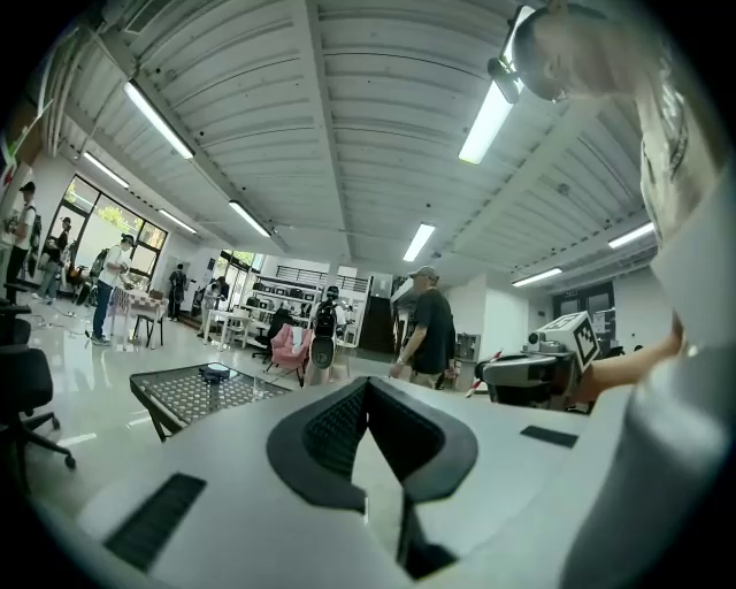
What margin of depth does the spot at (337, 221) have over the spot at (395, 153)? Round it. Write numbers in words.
One hundred fifty-four centimetres

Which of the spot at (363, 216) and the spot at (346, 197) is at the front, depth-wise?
The spot at (346, 197)

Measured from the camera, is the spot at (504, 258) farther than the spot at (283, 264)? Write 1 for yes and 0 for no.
0

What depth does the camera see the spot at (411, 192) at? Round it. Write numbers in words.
Two hundred nine centimetres

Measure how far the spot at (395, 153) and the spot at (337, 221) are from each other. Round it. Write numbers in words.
One hundred seventy-six centimetres

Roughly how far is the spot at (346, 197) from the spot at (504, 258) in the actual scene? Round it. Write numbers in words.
Three hundred thirty centimetres

